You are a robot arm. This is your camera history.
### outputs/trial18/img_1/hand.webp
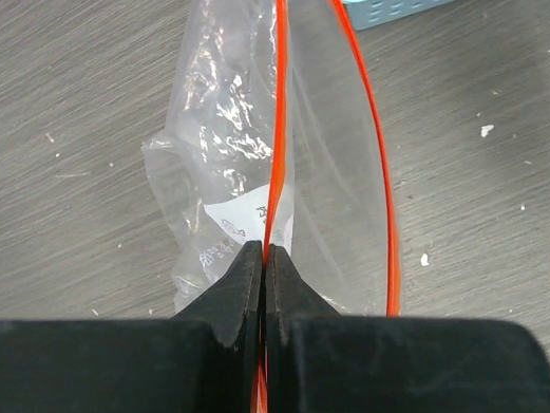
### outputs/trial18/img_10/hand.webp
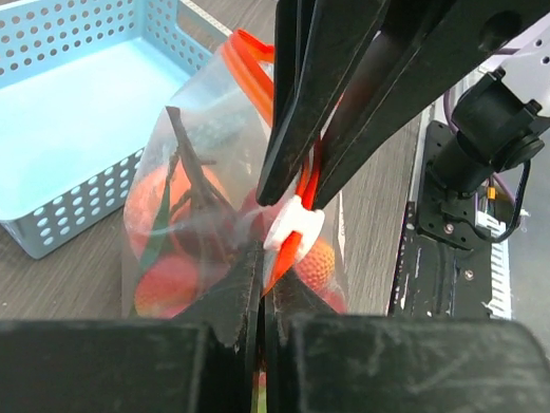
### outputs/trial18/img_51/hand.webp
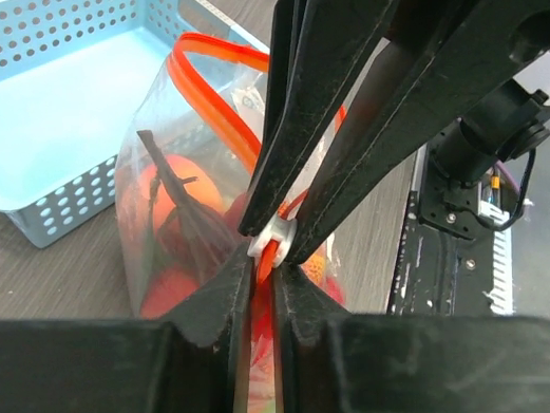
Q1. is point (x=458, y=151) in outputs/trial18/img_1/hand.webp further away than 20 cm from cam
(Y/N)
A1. Y.

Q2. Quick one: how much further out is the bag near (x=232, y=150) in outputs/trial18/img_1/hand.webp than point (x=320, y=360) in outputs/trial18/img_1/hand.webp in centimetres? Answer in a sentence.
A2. The bag near (x=232, y=150) in outputs/trial18/img_1/hand.webp is farther from the camera than point (x=320, y=360) in outputs/trial18/img_1/hand.webp by 24.6 cm.

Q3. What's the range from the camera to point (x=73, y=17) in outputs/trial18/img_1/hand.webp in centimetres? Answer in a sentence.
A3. In camera coordinates, point (x=73, y=17) in outputs/trial18/img_1/hand.webp has a depth of 35.9 cm.

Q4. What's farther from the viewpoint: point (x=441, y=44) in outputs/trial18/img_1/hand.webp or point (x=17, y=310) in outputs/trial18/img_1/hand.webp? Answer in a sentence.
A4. Checking point (x=441, y=44) in outputs/trial18/img_1/hand.webp against point (x=17, y=310) in outputs/trial18/img_1/hand.webp, the farther from the camera turns out to be point (x=17, y=310) in outputs/trial18/img_1/hand.webp.

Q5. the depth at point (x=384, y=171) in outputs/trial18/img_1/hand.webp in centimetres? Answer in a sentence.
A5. From the look of it, point (x=384, y=171) in outputs/trial18/img_1/hand.webp is 32.0 cm from the camera.

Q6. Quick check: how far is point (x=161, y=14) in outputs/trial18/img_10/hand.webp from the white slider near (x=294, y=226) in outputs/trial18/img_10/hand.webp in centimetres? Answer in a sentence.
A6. Point (x=161, y=14) in outputs/trial18/img_10/hand.webp and the white slider near (x=294, y=226) in outputs/trial18/img_10/hand.webp sit about 44.9 cm from each other.

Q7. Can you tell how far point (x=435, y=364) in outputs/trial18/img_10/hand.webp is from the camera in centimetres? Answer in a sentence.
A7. The z-distance from the camera to point (x=435, y=364) in outputs/trial18/img_10/hand.webp is 3.3 cm.

